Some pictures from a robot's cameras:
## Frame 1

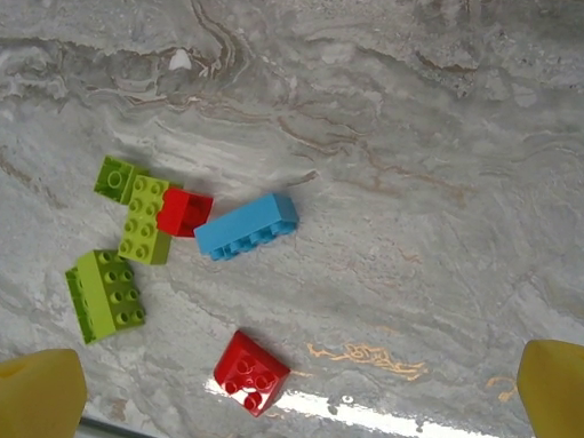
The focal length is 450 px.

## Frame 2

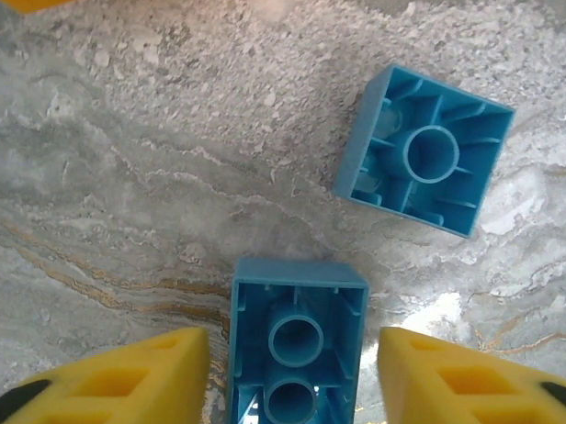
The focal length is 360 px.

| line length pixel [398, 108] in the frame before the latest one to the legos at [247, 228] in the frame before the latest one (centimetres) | 12.6 |
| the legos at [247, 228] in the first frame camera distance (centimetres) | 29.0 |
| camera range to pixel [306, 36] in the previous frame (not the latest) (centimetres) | 31.8 |
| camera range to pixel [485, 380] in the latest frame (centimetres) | 6.8 |
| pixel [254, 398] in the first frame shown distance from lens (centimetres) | 28.9 |
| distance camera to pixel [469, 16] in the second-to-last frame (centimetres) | 27.7 |
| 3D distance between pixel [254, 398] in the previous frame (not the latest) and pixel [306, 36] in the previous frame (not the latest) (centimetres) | 25.1 |
